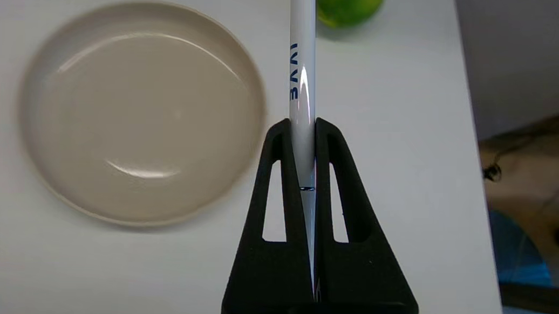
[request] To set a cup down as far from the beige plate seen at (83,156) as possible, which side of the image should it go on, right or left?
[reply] right
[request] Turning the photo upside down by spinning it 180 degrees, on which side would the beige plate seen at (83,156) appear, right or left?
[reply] right
